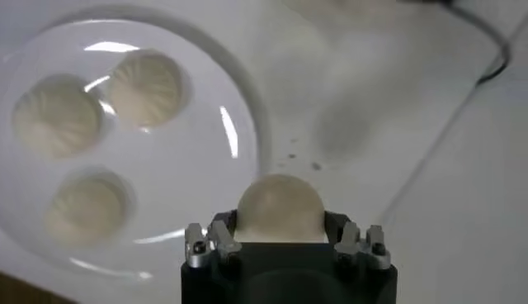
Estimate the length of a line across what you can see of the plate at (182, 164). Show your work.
Real size ≈ 33.0 cm
Edge pixels: (129, 21), (129, 279)
Size in the image = 279 - 21 = 258 px
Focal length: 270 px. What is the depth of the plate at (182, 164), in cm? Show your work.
Distance = focal length × real size / size in the image = 270 × 33.0 / 258 = 34.5 cm
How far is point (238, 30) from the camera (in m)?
0.349
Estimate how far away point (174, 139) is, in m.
0.352
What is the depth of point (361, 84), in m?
0.394
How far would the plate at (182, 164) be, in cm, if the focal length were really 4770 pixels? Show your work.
Distance = focal length × real size / size in the image = 4770 × 33.0 / 258 = 610.1 cm
